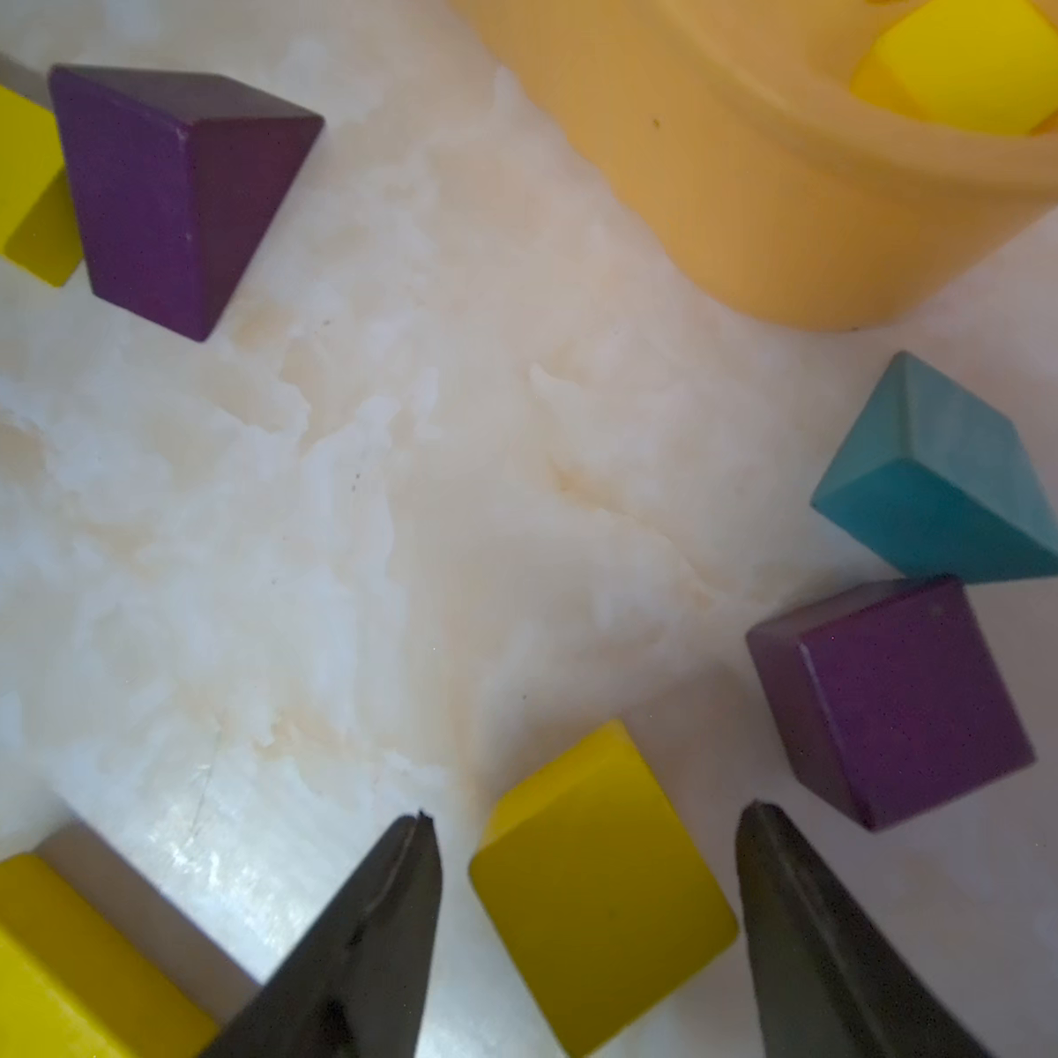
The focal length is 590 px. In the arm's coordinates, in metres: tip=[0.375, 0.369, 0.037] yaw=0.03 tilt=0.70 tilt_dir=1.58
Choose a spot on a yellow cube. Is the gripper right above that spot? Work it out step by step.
Yellow cube: pixel (599, 880)
Spot straight below the gripper: (591, 846)
Gap right in the image ≈ 0.001 m
Gap up in the image ≈ -0.002 m
Image right, in the arm's axes = (cos(yaw), sin(yaw)) = (cos(0.03), sin(0.03)) = (1.000, 0.030)
Image up, in the arm's axes = (-sin(yaw), cos(yaw)) = (-0.030, 1.000)
Move = gap right * image right + gap up * image up = 0.001 * (1.000, 0.030) + (-0.002) * (-0.030, 1.000) = (0.001, -0.002) m
New position = tip + move = (0.375, 0.369) + (0.001, -0.002) = (0.376, 0.367) m
Distance to move = sqrt(0.001^2 + (-0.002)^2) = 0.002 m
Lined up (within 0.02 m)? 0.002 < 0.02, so yes
